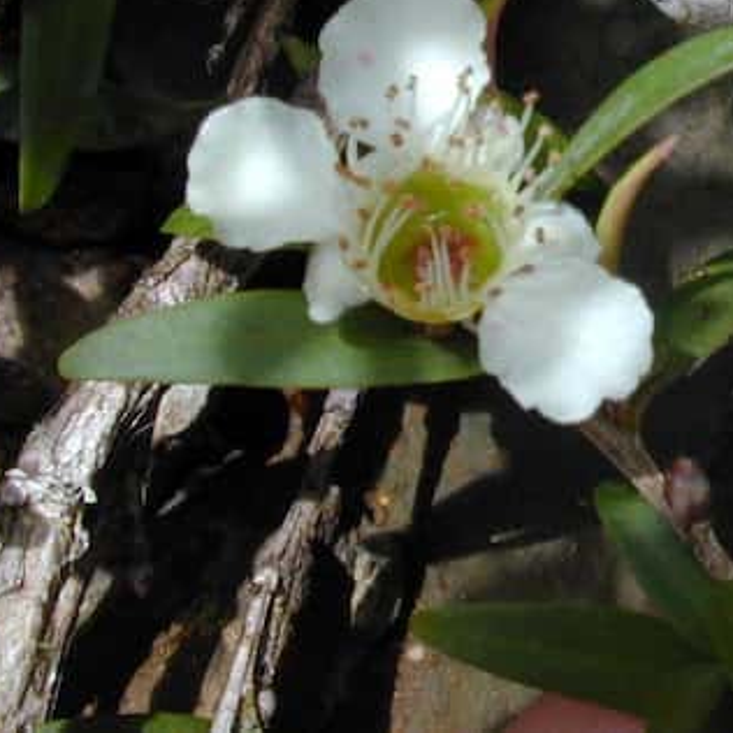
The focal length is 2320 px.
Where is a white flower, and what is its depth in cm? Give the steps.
Position in the image: (427, 202)
Edges: (242, 100), (636, 383)
Size in the image = √((636 - 242)² + (383 - 100)²) = 485 px
Actual size ≈ 1.9 cm
Depth = focal length · actual size / size in the image = 2320 · 1.9 / 485 = 9.1 cm
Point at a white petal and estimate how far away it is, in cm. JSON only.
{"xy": [567, 337], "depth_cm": 8.6}
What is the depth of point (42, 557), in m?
0.099
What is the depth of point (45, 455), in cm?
10.1
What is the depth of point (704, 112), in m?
0.118
